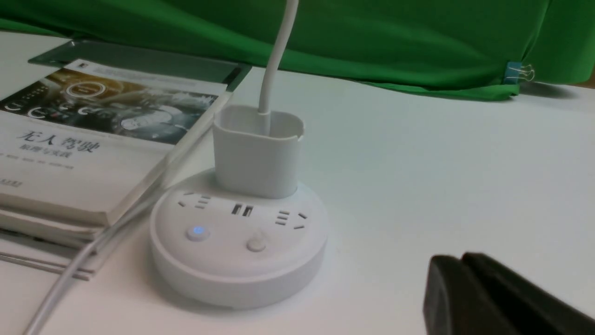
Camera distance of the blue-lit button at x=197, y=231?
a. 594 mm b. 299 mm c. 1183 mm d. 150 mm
b.
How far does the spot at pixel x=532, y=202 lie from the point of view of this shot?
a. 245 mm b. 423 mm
b.
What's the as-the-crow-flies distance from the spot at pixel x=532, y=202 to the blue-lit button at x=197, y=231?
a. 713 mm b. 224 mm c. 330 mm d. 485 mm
c.
